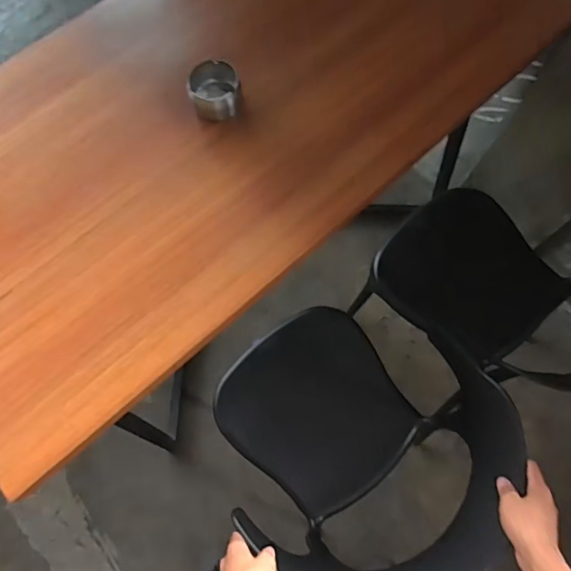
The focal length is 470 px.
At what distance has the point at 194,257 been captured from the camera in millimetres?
700

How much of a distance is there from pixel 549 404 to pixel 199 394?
1053 mm

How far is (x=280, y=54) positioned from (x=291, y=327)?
505 millimetres

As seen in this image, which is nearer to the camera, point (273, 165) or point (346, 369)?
point (273, 165)

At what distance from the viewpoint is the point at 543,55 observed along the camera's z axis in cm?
97.2

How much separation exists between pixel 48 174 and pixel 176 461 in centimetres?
88.1

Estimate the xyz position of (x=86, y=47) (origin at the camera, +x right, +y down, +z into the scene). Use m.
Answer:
(-0.341, -0.408, 0.811)

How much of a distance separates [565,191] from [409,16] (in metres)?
0.617

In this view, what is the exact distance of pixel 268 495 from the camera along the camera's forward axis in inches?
51.75

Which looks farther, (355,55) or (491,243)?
(491,243)

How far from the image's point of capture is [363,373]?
2.979ft

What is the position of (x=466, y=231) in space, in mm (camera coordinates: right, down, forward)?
(416, -123, 1085)

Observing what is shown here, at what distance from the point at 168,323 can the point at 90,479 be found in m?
0.847

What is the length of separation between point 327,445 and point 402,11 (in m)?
0.767

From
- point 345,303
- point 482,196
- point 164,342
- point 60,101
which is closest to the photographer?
point 164,342

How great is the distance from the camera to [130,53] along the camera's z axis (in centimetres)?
82.1

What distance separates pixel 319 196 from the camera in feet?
2.385

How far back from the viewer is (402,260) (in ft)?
3.408

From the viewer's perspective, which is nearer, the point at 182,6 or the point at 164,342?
the point at 164,342

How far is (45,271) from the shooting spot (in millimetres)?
694

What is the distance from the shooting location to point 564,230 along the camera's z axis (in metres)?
1.298

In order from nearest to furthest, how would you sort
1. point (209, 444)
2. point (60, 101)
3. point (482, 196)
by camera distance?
point (60, 101), point (482, 196), point (209, 444)

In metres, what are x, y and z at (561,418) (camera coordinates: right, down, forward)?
(0.835, 0.403, 1.432)
